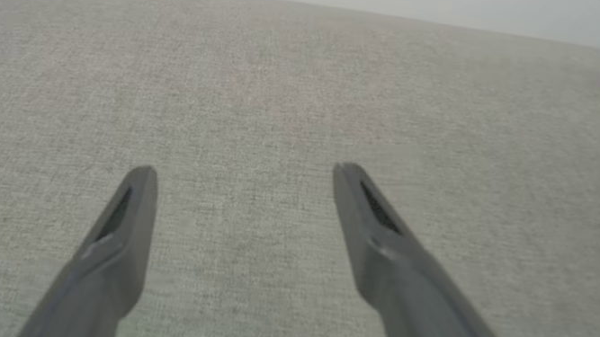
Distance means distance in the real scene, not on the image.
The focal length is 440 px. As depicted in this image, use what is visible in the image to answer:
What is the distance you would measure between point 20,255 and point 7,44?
17.1 centimetres

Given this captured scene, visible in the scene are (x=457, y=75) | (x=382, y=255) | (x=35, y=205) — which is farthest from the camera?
(x=457, y=75)

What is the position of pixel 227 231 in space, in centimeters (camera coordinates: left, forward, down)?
(3.0, 18.5, 2.6)

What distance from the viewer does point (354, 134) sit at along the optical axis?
9.43 inches

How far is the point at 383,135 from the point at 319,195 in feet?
0.193

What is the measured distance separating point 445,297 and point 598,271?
0.165 m

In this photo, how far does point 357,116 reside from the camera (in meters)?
0.250

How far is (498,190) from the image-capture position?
0.743 feet

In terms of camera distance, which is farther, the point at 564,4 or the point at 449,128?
the point at 564,4

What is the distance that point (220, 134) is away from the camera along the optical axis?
22.4cm

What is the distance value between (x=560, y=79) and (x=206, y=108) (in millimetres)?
250

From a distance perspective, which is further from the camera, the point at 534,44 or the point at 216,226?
the point at 534,44

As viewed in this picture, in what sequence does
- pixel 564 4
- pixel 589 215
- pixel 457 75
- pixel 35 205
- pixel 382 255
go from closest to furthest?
pixel 382 255 < pixel 35 205 < pixel 589 215 < pixel 457 75 < pixel 564 4

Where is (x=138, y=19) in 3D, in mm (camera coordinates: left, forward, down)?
(118, 306, -109)

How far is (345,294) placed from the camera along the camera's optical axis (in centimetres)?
17.6

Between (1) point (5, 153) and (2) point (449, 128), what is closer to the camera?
(1) point (5, 153)

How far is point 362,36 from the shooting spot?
333 millimetres

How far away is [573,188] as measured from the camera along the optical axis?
237 millimetres

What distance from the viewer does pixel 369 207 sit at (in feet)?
0.307

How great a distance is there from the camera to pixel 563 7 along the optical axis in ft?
1.800

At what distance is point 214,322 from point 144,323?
0.024 metres

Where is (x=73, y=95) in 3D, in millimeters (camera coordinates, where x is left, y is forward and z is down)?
(125, 231, -39)

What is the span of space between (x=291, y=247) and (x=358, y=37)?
0.663 ft
